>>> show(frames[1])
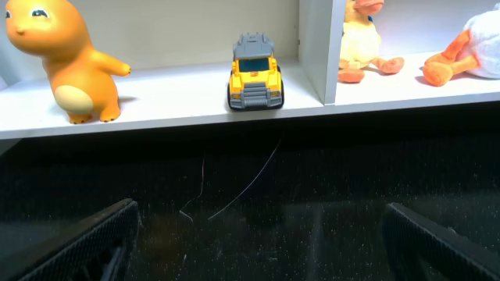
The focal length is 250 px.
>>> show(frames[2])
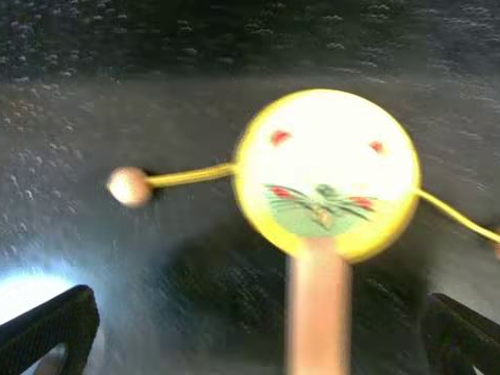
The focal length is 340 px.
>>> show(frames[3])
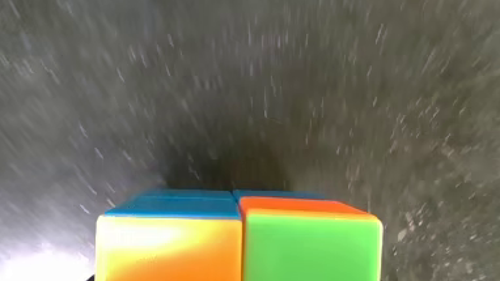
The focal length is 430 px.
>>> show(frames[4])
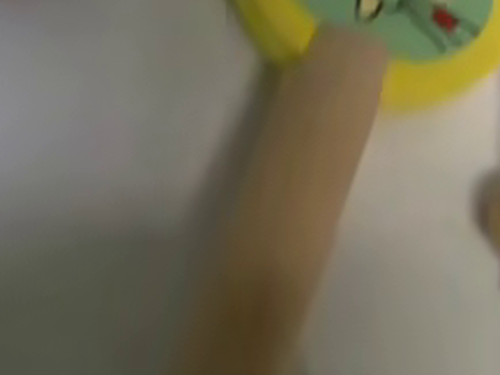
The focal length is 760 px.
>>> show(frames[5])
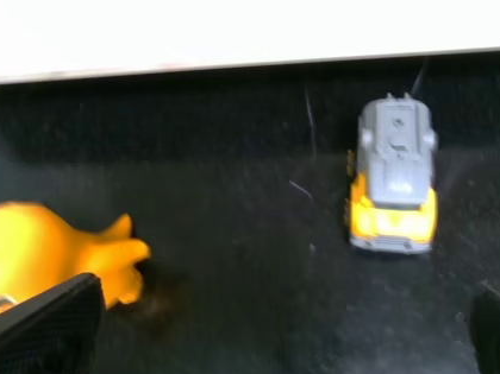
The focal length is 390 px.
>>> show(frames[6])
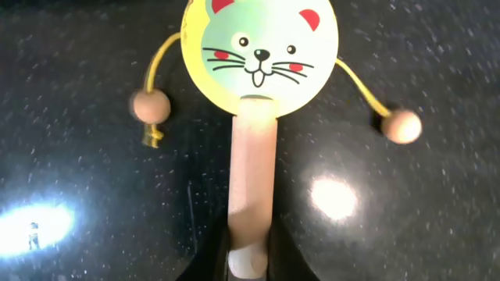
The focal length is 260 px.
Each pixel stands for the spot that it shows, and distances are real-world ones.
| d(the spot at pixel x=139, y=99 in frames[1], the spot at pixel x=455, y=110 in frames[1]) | 55 cm |
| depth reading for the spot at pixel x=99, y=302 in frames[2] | 13 cm |
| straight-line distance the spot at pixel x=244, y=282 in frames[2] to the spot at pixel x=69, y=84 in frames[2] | 10 cm |
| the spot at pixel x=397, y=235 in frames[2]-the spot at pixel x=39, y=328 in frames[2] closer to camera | The spot at pixel x=39, y=328 in frames[2] |
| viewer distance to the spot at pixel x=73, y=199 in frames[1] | 34 cm |
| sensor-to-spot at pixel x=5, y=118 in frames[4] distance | 12 cm |
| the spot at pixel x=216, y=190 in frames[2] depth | 12 cm |
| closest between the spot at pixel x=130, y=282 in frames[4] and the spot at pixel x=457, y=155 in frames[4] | The spot at pixel x=130, y=282 in frames[4] |
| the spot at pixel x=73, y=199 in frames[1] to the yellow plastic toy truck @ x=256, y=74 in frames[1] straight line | 29 cm |
